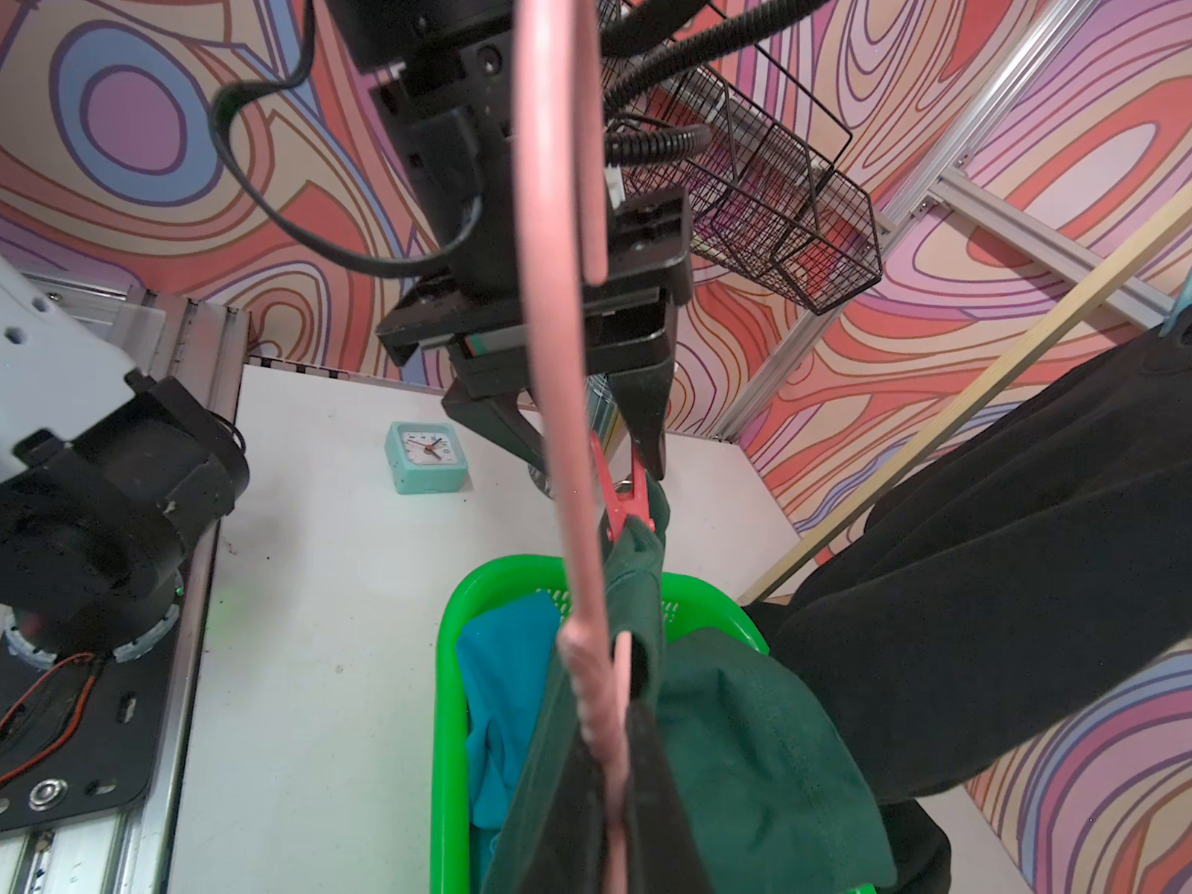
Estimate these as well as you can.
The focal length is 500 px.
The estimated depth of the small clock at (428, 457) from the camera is 0.467 m.
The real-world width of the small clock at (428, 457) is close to 0.069 m.
